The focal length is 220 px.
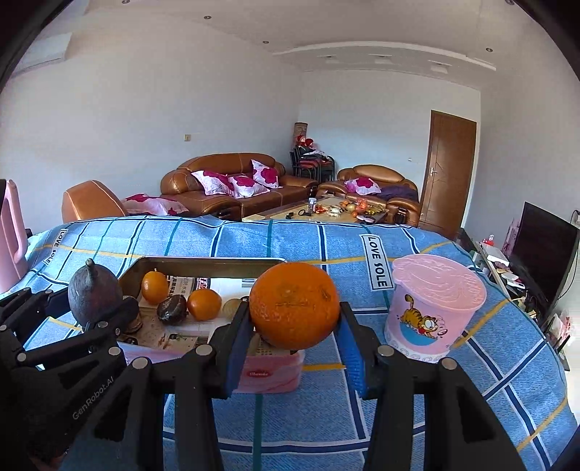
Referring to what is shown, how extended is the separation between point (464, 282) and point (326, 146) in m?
4.337

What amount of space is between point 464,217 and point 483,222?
82.9 centimetres

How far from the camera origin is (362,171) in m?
3.466

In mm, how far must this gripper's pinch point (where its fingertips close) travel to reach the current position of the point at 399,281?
106

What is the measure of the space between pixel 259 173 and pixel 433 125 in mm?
3148

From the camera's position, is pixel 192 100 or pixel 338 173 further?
pixel 338 173

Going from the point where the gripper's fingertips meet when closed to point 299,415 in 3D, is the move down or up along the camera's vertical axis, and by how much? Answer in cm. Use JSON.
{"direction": "down", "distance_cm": 9.1}

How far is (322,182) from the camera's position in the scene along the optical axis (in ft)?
12.318

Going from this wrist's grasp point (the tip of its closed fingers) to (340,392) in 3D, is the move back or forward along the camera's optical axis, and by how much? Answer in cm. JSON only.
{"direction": "forward", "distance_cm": 2.7}

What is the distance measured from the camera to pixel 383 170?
335.7 cm

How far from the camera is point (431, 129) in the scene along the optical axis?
9.659 feet

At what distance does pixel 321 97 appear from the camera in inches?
143.79

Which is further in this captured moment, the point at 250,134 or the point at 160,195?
the point at 250,134

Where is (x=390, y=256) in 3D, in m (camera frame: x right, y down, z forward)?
(0.149, 0.011, 0.314)

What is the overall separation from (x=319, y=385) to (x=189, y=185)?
2.407 meters

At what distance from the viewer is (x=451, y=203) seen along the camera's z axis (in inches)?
126.63

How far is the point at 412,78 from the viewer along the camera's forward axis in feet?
8.865

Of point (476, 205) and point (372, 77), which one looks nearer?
point (476, 205)

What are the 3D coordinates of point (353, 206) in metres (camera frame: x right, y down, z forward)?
(0.524, -0.366, 1.826)

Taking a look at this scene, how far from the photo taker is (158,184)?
2183 mm

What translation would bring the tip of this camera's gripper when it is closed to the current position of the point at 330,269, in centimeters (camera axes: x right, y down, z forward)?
(5.1, -0.8, 17.4)

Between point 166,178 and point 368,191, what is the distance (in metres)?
2.706

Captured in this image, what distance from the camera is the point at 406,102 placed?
9.738 feet

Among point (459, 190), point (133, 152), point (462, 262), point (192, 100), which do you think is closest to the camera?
point (462, 262)

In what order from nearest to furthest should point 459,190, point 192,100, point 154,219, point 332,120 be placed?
point 154,219
point 192,100
point 459,190
point 332,120

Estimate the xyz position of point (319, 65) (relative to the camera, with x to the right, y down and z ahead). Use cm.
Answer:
(51.8, -355.9, 319.5)

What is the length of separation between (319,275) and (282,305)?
0.025 meters
